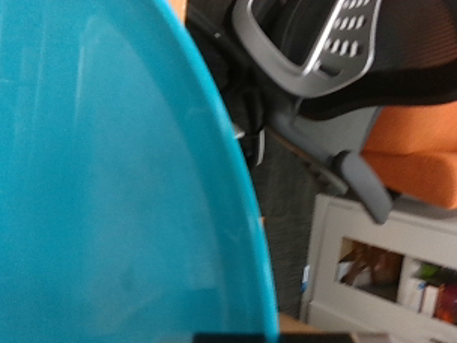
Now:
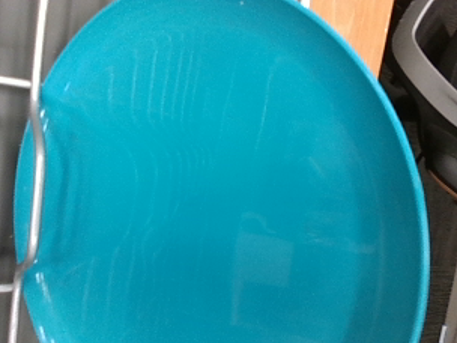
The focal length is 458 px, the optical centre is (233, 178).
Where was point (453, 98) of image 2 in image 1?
[279, 63]
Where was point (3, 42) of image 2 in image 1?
out of view
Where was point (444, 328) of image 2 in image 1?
[307, 268]
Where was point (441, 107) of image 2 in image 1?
[270, 71]
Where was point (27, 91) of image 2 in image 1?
out of view
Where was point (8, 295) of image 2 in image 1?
out of view
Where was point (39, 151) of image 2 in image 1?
out of view
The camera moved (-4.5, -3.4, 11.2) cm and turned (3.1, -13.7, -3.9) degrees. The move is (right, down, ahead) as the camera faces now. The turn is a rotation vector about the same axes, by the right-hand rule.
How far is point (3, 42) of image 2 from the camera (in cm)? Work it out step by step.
Match in image 1: out of view, so can't triangulate
Estimated depth ≈ 20.6 cm
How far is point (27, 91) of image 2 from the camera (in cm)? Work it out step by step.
Match in image 1: out of view, so can't triangulate
Estimated depth ≈ 21.0 cm
